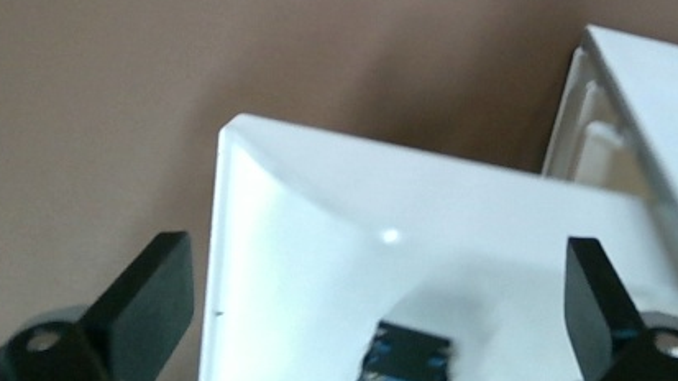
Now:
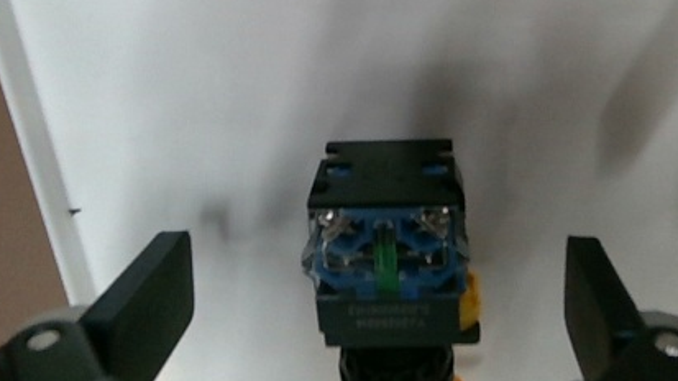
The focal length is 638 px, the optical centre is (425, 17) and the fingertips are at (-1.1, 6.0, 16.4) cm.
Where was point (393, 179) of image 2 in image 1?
[411, 363]
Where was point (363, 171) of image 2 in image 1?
[396, 351]
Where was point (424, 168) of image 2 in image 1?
[430, 359]
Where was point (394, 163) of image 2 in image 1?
[415, 351]
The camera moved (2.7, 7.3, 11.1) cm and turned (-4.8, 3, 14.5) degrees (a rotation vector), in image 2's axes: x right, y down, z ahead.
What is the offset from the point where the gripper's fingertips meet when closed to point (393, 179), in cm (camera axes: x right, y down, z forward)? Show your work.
Same point in image 1: (411, 363)
Lens distortion: small
Corrected for the turn = (411, 363) rotated by (4.8, -3, -14.5) degrees = (456, 294)
Disparity in y = 294 − 179 = 115 px
Pixels from centre = 294 − 17 = 277 px
Depth = (focal length × move down − pixels from centre × move ahead) ÷ disparity = (638 × 7.3 − 277 × 11.1) ÷ 115 = (4657.4 − 3074.7) ÷ 115 = 1582.7 ÷ 115 = 13.8 cm
Right of the camera = (x − centre x) × depth ÷ focal length = (393 − 425) × 13.8 ÷ 638 = -0.7 cm
Down from the camera = (y − centre y) × depth ÷ focal length = (179 − 17) × 13.8 ÷ 638 = 3.5 cm
From the fingertips = (right, down, depth) − fingertips = (-0.7, 3.5, 13.8) − (-1.1, 6.0, 16.4) = (0.4, -2.5, -2.6) cm
Would the fingertips close on that exact spot? no
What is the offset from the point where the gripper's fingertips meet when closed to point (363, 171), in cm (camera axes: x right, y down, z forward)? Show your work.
Same point in image 1: (396, 351)
Lens distortion: small
Corrected for the turn = (396, 351) rotated by (4.8, -3, -14.5) degrees = (439, 287)
Disparity in y = 287 − 171 = 116 px
Pixels from centre = 287 − 17 = 270 px
Depth = (focal length × move down − pixels from centre × move ahead) ÷ disparity = (638 × 7.3 − 270 × 11.1) ÷ 116 = (4657.4 − 2997) ÷ 116 = 1660.4 ÷ 116 = 14.3 cm
Right of the camera = (x − centre x) × depth ÷ focal length = (363 − 425) × 14.3 ÷ 638 = -1.4 cm
Down from the camera = (y − centre y) × depth ÷ focal length = (171 − 17) × 14.3 ÷ 638 = 3.5 cm
From the fingertips = (right, down, depth) − fingertips = (-1.4, 3.5, 14.3) − (-1.1, 6.0, 16.4) = (-0.3, -2.5, -2.1) cm
Would the fingertips close on that exact spot? no
